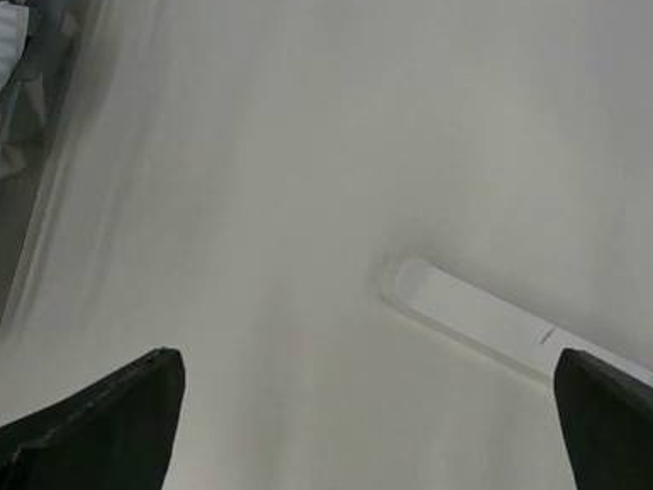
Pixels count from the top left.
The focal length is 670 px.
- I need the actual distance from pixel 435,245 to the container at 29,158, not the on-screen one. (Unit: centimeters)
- Around 26.8 cm
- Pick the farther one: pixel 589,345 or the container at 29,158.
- The container at 29,158
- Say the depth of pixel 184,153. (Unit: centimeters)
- Around 46.1 cm
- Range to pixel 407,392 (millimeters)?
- Around 380 mm
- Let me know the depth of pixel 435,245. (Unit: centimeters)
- Around 41.3 cm
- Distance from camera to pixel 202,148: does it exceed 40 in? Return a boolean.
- False
